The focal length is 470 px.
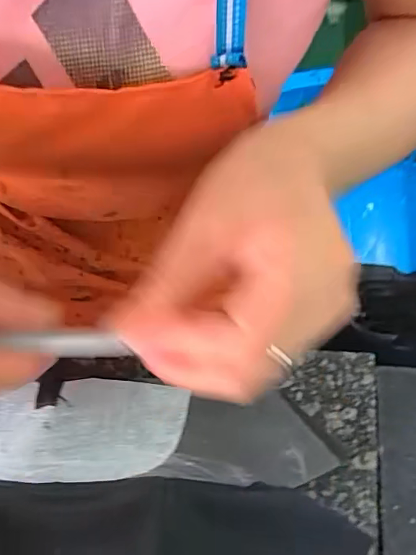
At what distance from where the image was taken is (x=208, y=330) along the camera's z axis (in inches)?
6.33

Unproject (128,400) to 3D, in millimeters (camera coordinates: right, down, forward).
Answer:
(-47, 73, 260)

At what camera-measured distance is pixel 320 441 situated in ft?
0.879

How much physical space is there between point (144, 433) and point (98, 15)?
19.9 centimetres

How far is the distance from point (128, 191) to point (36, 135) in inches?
2.87

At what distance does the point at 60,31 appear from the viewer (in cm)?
22.9

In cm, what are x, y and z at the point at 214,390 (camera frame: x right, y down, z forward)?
(0.1, 4.4, 17.2)

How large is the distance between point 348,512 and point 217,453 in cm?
8.2

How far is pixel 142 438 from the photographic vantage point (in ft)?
0.835

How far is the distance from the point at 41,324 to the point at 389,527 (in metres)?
0.228

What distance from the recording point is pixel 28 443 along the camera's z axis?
234mm

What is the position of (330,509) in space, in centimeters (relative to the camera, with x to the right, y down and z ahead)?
(7.0, 13.7, 26.1)

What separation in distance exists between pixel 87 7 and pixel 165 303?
136 mm

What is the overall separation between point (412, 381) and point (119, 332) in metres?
0.208

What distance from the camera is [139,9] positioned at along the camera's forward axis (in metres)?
0.228

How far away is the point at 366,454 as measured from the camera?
0.281 metres

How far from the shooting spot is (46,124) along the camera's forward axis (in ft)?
0.794

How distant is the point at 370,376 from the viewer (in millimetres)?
303
